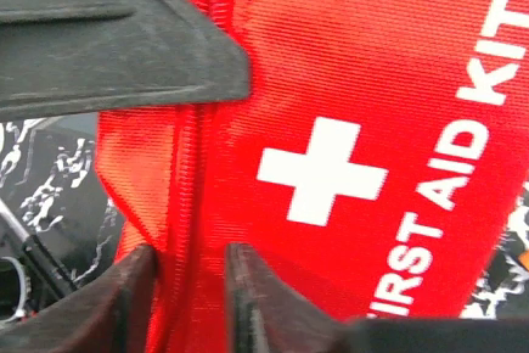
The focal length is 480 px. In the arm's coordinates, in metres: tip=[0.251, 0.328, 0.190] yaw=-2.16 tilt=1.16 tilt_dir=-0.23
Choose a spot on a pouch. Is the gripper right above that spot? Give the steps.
Pouch: pixel (372, 144)
Where the gripper would land: (188, 250)
Gap right in the picture ≈ 0.054 m
Gap up in the picture ≈ 0.029 m
Picture right, in the arm's axes = (cos(yaw), sin(yaw)) = (cos(-2.16), sin(-2.16)) = (-0.556, -0.831)
Picture up, in the arm's axes = (-sin(yaw), cos(yaw)) = (0.831, -0.556)
Move = gap right * picture right + gap up * picture up = 0.054 * (-0.556, -0.831) + 0.029 * (0.831, -0.556) = (-0.006, -0.061) m
New position = tip + move = (0.251, 0.328) + (-0.006, -0.061) = (0.245, 0.267) m
Distance to move = sqrt((-0.006)^2 + (-0.061)^2) = 0.061 m
Lined up (within 0.02 m)? 0.061 >= 0.02, so no
